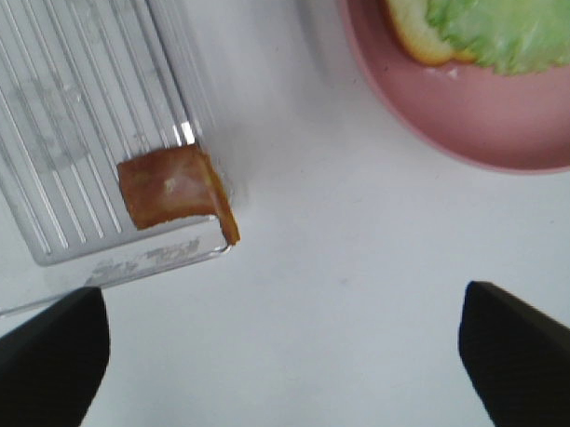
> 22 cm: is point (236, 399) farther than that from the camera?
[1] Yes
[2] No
1
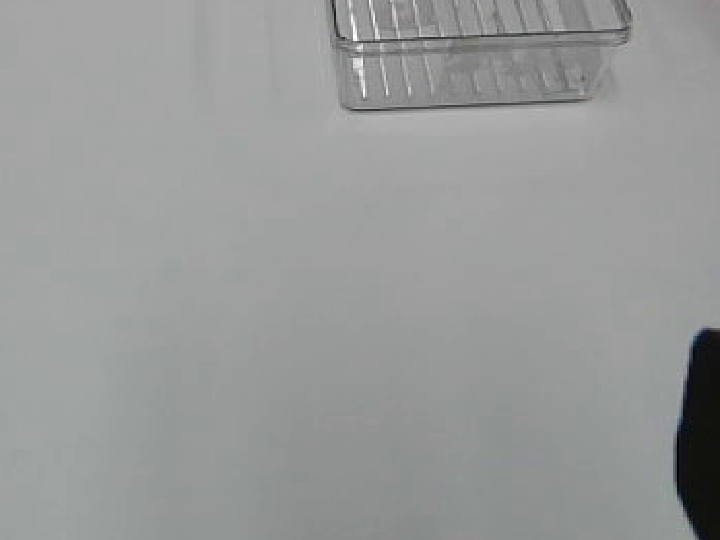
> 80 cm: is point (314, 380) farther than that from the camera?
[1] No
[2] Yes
1
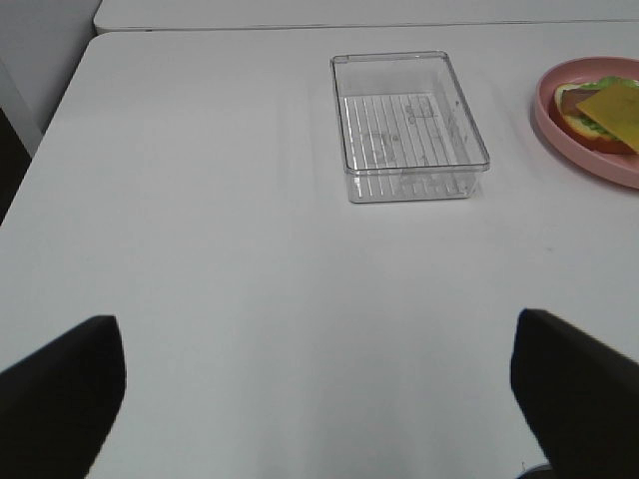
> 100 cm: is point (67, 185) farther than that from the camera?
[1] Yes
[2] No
2
